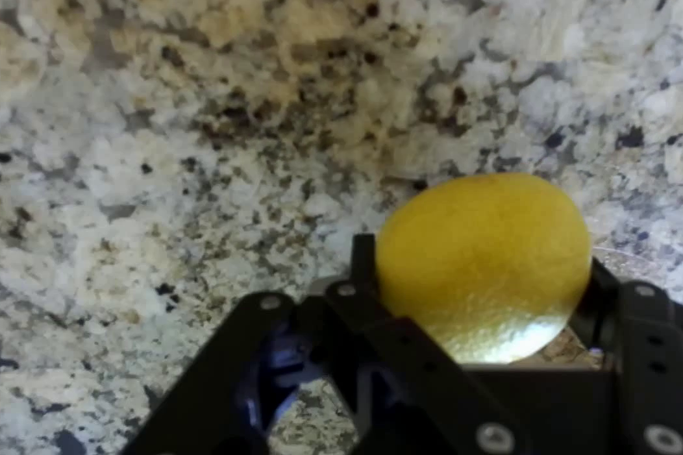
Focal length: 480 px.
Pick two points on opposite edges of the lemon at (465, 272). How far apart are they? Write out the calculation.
Physical span ≈ 5.8 cm
Edges: (379, 285), (591, 255)
Span in pixels = √((591 − 379)² + (285 − 255)²) = 214 px
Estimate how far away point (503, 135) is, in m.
0.174
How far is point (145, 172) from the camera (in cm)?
17.7
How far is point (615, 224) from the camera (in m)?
0.195
